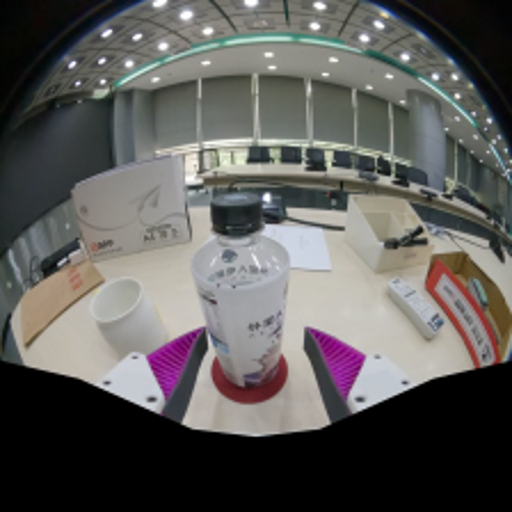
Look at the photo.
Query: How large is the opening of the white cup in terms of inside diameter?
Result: 78 mm
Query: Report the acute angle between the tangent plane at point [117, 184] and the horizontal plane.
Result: 89 degrees
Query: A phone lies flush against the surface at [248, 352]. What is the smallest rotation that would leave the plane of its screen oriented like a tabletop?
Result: 89 degrees
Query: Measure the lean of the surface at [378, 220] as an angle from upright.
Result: 1 degree
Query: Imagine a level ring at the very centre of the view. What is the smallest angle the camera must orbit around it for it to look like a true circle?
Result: 59 degrees
